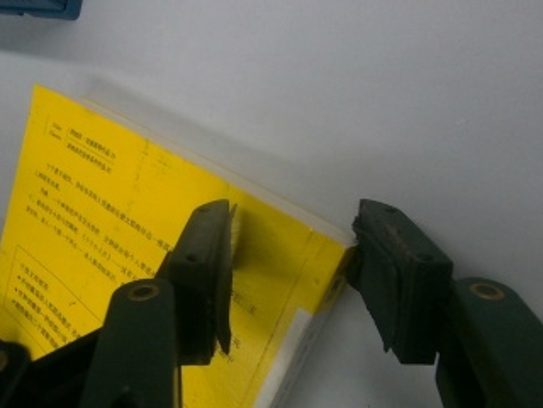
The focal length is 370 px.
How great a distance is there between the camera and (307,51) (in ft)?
0.39

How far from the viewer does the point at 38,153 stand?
0.513 feet

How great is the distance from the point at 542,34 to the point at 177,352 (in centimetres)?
10.8

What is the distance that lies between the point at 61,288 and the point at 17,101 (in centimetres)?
11.3

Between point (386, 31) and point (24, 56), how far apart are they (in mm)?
188

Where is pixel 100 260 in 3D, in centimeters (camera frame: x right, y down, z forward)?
(-6.6, 2.2, 14.1)

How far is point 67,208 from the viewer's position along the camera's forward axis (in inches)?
5.86

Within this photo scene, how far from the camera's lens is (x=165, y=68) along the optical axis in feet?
0.48

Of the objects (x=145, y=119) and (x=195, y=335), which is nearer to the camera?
(x=195, y=335)

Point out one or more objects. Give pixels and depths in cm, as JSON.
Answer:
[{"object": "cover", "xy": [95, 230], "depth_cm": 14.1}]

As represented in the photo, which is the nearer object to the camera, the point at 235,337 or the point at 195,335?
the point at 195,335

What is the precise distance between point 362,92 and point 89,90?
0.13m

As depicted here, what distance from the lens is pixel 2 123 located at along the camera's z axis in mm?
202

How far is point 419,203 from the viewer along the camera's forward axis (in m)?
0.10

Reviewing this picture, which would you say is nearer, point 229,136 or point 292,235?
point 292,235

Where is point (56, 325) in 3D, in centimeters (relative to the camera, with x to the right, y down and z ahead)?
(-9.1, 5.2, 15.3)

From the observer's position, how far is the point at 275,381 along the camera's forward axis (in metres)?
0.11

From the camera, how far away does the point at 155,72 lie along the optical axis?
0.15m
